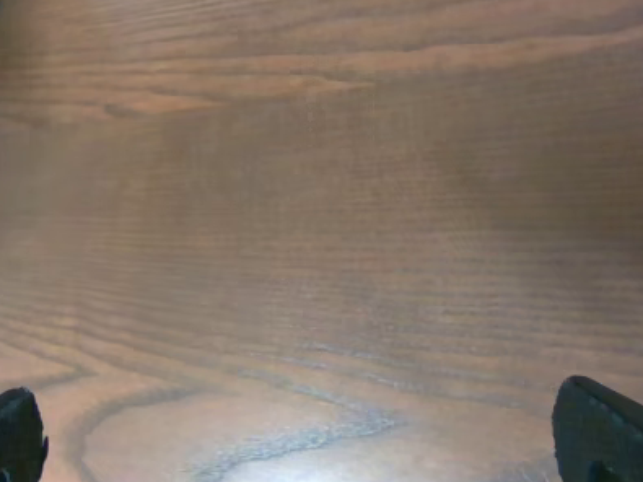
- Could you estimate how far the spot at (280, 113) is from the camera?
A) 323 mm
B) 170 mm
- A) 323 mm
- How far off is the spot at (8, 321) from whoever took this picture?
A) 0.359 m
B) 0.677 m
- A) 0.359 m
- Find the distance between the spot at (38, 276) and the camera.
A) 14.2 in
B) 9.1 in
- A) 14.2 in
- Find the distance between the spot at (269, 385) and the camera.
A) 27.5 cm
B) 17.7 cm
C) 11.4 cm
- A) 27.5 cm
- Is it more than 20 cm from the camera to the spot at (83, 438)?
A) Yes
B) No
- A) Yes
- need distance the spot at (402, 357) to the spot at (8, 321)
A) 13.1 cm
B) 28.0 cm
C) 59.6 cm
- B) 28.0 cm
